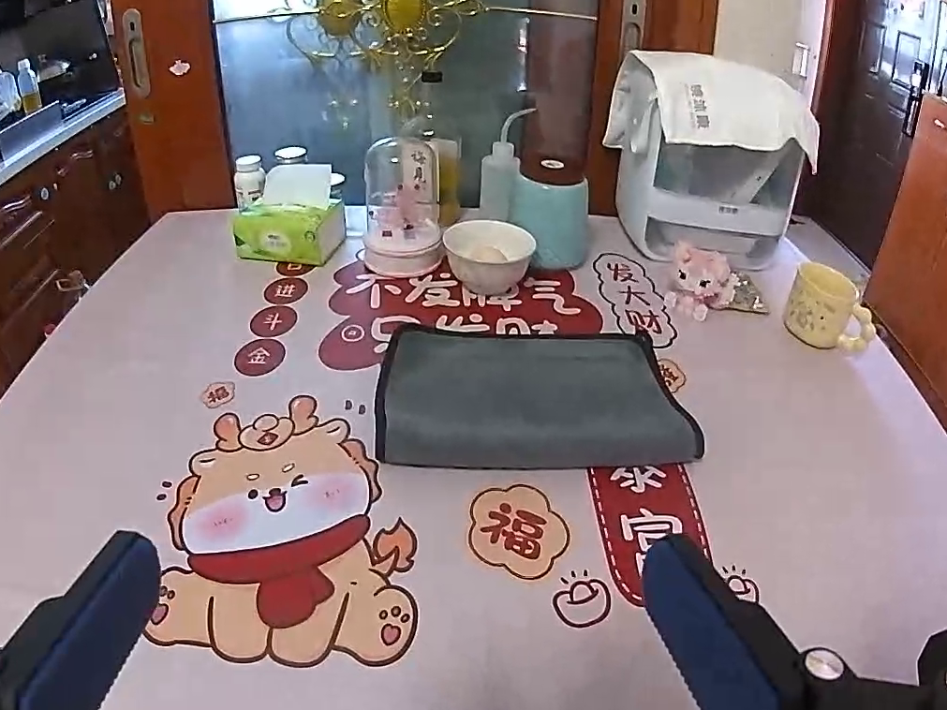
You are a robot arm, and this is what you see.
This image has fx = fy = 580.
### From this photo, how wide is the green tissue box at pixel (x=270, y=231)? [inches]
Best guess: 3.0 in.

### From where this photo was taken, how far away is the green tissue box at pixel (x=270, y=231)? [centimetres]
Estimated at 74.7 cm.

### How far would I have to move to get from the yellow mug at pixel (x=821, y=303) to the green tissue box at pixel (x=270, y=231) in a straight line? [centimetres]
72.8 cm

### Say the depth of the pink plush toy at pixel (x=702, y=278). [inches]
It's roughly 24.9 in from the lens.

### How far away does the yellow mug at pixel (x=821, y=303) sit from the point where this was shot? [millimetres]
Roughly 569 mm.

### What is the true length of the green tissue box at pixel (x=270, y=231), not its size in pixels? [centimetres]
I'd guess 15.3 cm.

